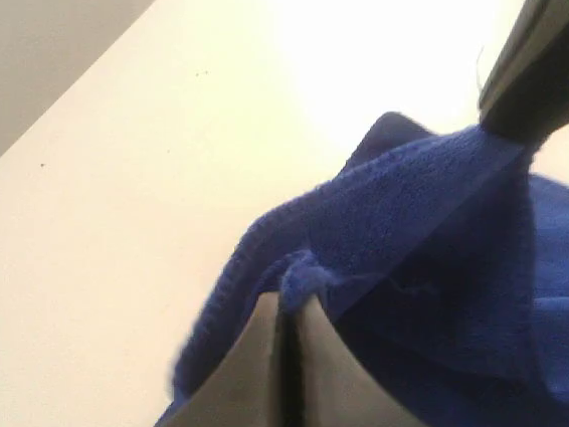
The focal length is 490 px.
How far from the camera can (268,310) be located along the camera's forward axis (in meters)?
0.105

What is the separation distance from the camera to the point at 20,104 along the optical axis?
1.250 feet

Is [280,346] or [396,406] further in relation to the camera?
[280,346]

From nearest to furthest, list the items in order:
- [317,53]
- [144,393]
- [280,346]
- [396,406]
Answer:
[396,406] → [280,346] → [144,393] → [317,53]

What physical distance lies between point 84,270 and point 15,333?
0.050 meters

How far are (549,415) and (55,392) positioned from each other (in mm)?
230

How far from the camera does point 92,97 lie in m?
0.365

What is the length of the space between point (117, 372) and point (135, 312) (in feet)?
0.101

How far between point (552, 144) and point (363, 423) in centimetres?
22.3

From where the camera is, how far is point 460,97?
0.272m

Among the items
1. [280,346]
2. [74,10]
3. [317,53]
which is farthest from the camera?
[74,10]

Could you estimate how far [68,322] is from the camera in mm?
280

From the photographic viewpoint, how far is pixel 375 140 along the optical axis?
0.872 feet

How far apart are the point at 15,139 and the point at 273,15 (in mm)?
219

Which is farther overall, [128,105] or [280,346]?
[128,105]

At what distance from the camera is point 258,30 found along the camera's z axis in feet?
1.130

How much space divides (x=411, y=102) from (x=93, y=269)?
20.8 centimetres

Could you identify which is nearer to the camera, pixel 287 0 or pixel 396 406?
pixel 396 406

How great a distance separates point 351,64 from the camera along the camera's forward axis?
1.005 feet

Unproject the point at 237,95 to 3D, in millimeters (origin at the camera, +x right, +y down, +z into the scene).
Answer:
(-31, -77, 322)

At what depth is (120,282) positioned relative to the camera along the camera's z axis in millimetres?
282

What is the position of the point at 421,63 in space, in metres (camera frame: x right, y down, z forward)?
(0.081, -0.088, 0.291)

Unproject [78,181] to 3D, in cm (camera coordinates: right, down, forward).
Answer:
(-13.6, -2.1, 32.9)
